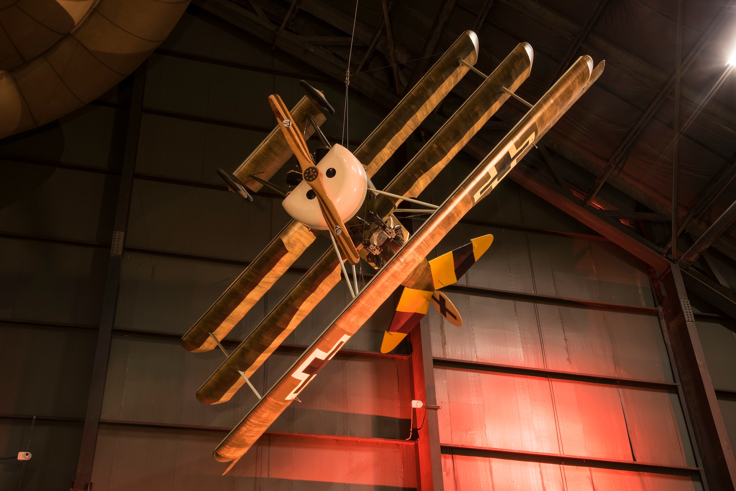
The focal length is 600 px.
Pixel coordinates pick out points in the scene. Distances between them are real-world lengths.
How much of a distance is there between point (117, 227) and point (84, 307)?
4.05 ft

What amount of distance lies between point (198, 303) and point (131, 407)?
65.5 inches

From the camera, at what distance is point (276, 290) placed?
356 inches

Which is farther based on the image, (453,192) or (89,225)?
(89,225)

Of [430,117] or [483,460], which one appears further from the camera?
[430,117]

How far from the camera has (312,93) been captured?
4984mm

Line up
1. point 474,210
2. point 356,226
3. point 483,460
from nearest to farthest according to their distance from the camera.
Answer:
point 356,226 → point 483,460 → point 474,210

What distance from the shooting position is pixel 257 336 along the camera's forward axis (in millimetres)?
6457

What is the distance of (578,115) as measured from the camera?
396 inches

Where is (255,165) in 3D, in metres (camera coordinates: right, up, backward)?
(-1.17, 0.83, -6.25)

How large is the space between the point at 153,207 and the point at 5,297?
2.34 meters

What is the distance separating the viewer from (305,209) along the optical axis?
531 cm

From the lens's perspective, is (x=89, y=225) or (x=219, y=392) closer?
(x=219, y=392)

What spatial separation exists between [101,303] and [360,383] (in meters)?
3.89

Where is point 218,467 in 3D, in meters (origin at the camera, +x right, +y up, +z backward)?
(-1.94, -2.90, -7.80)

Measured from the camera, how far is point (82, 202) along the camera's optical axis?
361 inches

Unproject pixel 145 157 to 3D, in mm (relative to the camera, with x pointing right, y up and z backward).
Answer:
(-3536, 1404, -9523)

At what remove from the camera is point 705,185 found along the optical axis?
9914 mm

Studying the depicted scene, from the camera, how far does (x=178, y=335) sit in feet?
27.6

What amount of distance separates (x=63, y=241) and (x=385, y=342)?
5.09 meters

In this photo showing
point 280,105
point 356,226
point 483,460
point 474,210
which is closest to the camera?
point 280,105

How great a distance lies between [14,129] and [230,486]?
5.67 m

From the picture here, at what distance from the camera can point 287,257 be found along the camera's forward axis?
6.45m
